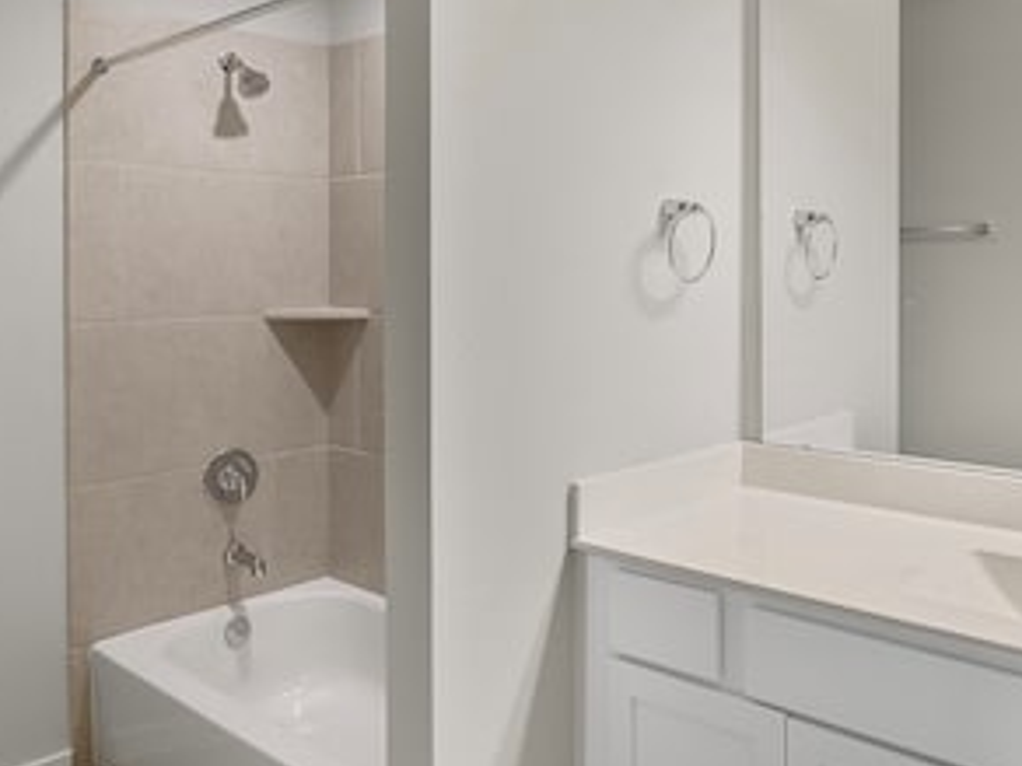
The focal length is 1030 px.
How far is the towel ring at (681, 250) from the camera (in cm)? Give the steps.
Edges: (688, 199), (688, 285)
True size ≈ 18.3 cm
Size in the image = 285 - 199 = 86 px
Distance = focal length * true size / size in the image = 1030 * 18.3 / 86 = 219.2 cm
